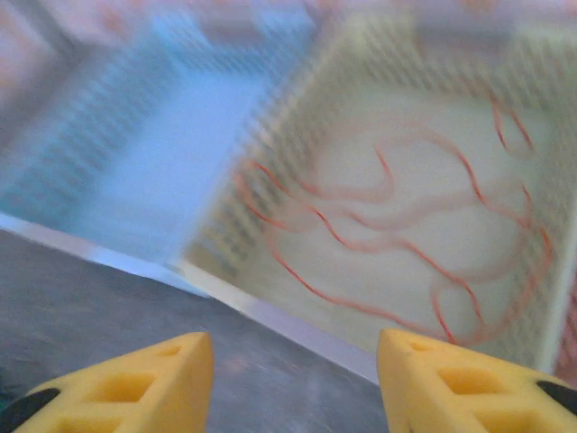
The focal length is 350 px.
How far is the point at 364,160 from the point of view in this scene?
0.340 metres

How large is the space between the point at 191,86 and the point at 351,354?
404 millimetres

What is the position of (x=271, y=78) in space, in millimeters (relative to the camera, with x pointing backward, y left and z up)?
(-422, 24, 163)

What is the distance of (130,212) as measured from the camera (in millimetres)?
368

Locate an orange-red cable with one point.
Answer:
(356, 246)

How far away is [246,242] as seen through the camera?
0.941 feet

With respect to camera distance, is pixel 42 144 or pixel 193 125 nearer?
pixel 42 144

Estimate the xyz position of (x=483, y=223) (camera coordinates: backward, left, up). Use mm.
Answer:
(-283, -155, -8)

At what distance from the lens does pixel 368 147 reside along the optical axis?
347 millimetres

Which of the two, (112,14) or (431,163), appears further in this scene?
(112,14)

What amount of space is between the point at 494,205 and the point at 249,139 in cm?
20.7

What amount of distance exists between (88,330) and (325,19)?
1.258ft

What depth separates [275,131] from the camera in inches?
10.96

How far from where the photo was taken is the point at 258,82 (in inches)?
17.12

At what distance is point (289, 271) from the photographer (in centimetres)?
29.5

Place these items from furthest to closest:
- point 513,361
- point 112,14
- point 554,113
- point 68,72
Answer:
point 68,72
point 112,14
point 554,113
point 513,361

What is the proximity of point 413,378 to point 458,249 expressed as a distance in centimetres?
23.4

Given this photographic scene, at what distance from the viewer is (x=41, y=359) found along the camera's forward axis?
0.301 meters
